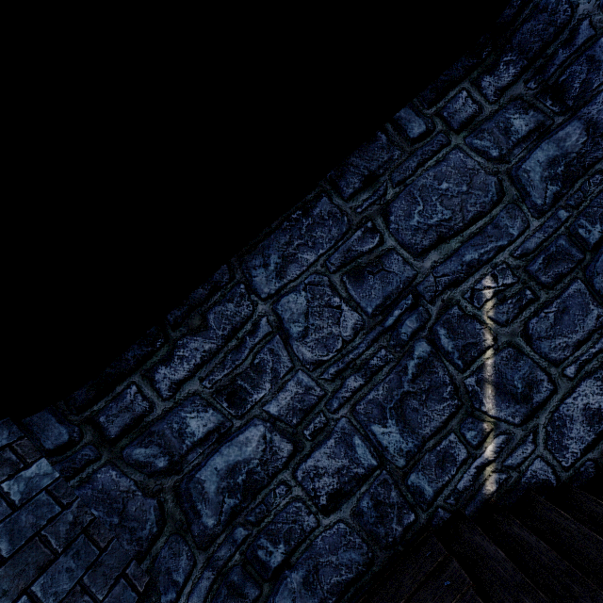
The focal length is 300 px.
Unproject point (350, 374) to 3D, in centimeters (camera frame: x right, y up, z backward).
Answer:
(49, -73, -303)

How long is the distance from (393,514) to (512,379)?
5.95ft

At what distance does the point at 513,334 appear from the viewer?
3146 millimetres

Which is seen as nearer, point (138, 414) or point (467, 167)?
point (138, 414)

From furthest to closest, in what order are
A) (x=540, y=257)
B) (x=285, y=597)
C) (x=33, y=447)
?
(x=540, y=257) → (x=285, y=597) → (x=33, y=447)

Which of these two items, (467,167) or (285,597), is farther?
(467,167)

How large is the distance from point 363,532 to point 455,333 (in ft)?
7.09

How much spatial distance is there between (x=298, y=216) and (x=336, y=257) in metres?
0.59

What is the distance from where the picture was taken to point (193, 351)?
9.71ft

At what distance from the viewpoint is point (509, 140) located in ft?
10.9

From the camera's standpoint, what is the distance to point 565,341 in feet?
10.4

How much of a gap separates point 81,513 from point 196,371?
1262mm

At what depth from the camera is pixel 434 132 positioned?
10.7ft

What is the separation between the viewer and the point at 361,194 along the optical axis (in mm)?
3178

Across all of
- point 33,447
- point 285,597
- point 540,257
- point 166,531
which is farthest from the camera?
point 540,257

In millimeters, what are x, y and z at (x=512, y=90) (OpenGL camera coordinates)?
(2338, 2338, -3348)

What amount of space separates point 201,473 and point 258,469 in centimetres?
55

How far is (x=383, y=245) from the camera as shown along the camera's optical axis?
315cm

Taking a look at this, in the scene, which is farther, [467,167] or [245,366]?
[467,167]

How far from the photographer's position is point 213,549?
2746mm

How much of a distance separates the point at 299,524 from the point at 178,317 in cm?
231

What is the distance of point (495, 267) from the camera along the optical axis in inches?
126

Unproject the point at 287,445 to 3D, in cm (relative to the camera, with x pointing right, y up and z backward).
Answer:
(-13, -140, -294)
